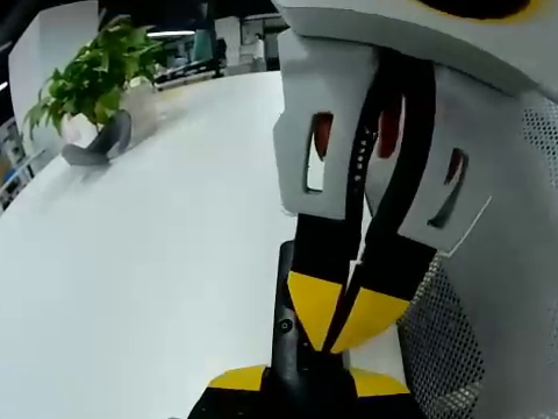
The vector from the white table at (126,274) to the surface at (353,364) has a length of 19.5 centimeters.
The vector from the surface at (172,201) to the black remote control at (290,348) has a length of 21.3 centimeters.
The vector from the surface at (280,104) to the surface at (249,186) has a length of 36.6 centimeters.
The vector from the surface at (144,206) to the surface at (402,224) has a length of 27.6 centimeters.
